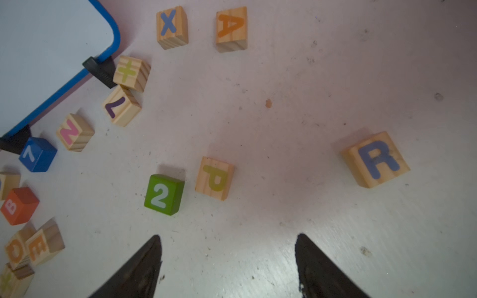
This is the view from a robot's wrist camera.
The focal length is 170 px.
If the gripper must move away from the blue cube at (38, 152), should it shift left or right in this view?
right
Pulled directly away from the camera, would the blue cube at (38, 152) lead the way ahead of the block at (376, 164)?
yes
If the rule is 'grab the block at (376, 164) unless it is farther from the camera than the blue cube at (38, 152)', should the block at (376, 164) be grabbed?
yes
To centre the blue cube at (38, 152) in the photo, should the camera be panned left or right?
left
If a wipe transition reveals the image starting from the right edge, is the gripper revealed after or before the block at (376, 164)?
after
